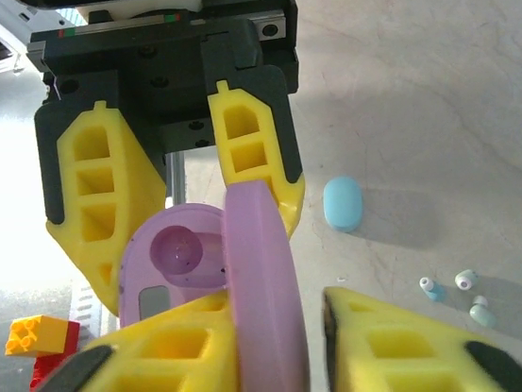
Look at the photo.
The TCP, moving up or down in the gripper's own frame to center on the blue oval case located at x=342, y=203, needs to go 13.6 centimeters down.
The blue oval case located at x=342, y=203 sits 30.7 centimeters from the gripper's fingertips.
